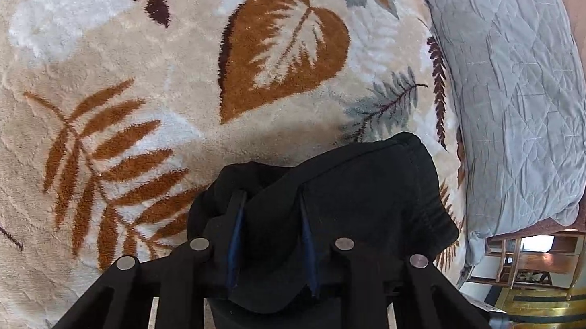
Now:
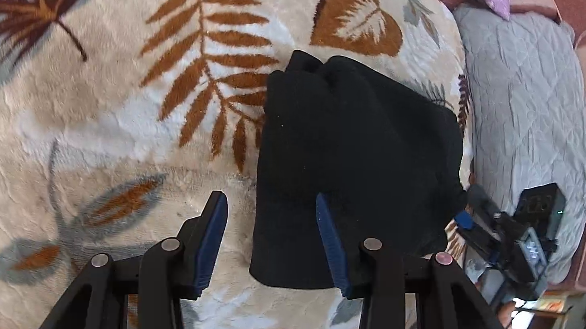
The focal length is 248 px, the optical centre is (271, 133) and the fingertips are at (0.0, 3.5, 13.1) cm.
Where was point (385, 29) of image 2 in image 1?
[322, 35]
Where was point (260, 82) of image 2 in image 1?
[176, 206]
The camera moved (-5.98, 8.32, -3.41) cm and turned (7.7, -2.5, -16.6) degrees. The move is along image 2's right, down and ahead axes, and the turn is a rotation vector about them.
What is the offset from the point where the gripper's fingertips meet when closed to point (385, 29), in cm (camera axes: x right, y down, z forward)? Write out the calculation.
Same point in image 1: (322, 35)
Lens distortion: too large to triangulate
Depth ~ 26.3 cm
Right of the camera ~ 14.0 cm
Down from the camera ~ -12.8 cm
From the fingertips = (right, down, depth) - fingertips = (14.0, -12.8, 26.3) - (0.0, 3.5, 13.1) = (14.0, -16.3, 13.2) cm
Would the fingertips close on that exact spot? no
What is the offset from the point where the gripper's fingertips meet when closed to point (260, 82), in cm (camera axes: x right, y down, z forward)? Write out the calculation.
Same point in image 1: (176, 206)
Lens distortion: small
Corrected for the turn = (176, 206) rotated by (-7.7, 2.5, 16.6) degrees = (162, 212)
Disparity in y = 212 - 82 = 130 px
Pixels from centre = 212 - 133 = 79 px
Depth = (focal length * move down - pixels from centre * move ahead) / disparity = (248 * 8.32 - 79 * (-3.41)) / 130 = (2063.36 - (-269.39)) / 130 = 2332.75 / 130 = 17.9 cm
Right of the camera = (x - centre x) * depth / focal length = (260 - 271) * 17.9 / 248 = -0.8 cm
Down from the camera = (y - centre y) * depth / focal length = (82 - 133) * 17.9 / 248 = -3.7 cm
From the fingertips = (right, down, depth) - fingertips = (-0.8, -3.7, 17.9) - (0.0, 3.5, 13.1) = (-0.8, -7.2, 4.8) cm
Would the fingertips close on that exact spot? no
